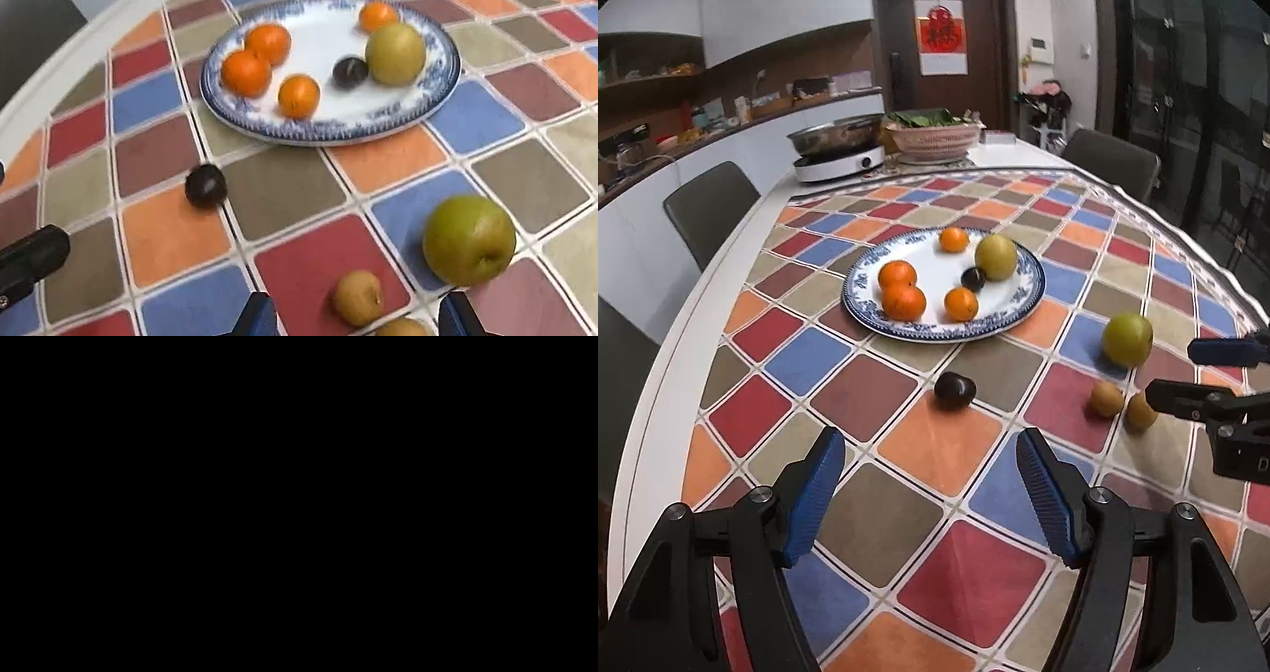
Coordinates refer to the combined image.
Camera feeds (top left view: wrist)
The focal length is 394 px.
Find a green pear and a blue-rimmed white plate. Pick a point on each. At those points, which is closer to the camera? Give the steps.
Green pear: at (469, 239), depth ≈ 17.9 cm
Blue-rimmed white plate: at (442, 76), depth ≈ 29.3 cm
Comparison: 17.9 < 29.3
Closer: green pear
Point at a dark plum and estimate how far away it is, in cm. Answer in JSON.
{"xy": [205, 185], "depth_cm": 22.3}
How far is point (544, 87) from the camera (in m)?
0.308
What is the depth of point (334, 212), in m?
0.237
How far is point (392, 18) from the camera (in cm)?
33.0
